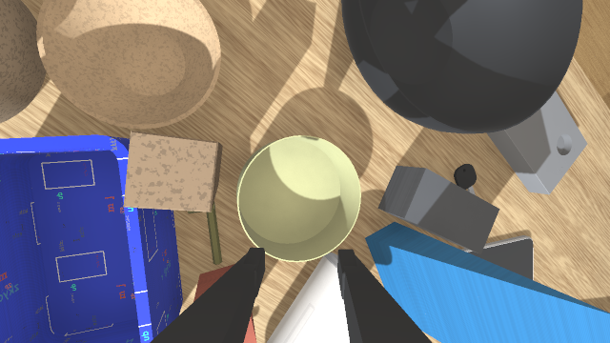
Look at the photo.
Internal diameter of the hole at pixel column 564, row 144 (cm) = 2.6
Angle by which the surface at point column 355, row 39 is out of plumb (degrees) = 9
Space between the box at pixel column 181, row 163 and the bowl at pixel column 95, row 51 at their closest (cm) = 0.8
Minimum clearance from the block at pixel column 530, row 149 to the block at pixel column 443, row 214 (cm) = 7.8
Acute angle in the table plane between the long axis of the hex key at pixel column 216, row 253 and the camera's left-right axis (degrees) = 84
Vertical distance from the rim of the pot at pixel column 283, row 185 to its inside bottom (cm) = 4.0
